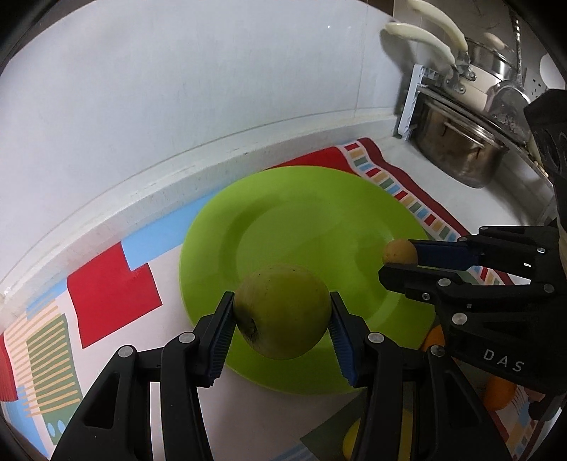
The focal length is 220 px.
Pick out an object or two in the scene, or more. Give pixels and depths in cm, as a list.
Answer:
- lime-green plate [319, 220]: 20.6 cm
- green apple [281, 312]: 8.5 cm
- patterned cloth [113, 298]: 15.1 cm
- white wall [177, 88]: 13.9 cm

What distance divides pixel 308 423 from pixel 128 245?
0.217m

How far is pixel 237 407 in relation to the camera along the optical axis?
0.112m

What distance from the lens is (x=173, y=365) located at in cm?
5.7

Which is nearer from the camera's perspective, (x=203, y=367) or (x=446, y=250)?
(x=203, y=367)

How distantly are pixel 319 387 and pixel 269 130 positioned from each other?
24.9cm

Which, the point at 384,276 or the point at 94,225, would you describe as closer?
the point at 384,276

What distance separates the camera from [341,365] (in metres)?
0.078

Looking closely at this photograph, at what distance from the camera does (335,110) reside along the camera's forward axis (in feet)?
0.871

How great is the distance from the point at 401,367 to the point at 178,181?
8.64 inches

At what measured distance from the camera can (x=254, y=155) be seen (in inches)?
8.87

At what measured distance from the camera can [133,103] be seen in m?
0.123

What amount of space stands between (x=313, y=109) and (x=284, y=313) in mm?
258

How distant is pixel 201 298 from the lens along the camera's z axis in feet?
0.473

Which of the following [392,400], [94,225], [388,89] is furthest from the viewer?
[388,89]

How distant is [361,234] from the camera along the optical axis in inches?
7.68

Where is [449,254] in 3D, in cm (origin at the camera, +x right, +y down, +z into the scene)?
(11.0, 0.9, 11.1)

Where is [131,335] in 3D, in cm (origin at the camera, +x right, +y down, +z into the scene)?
(-12.4, 7.8, 13.6)
